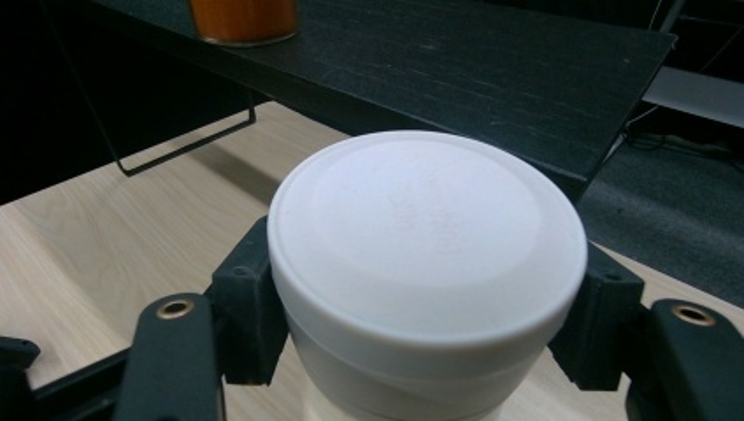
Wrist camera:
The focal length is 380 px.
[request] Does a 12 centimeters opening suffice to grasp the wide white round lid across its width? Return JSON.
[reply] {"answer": true}
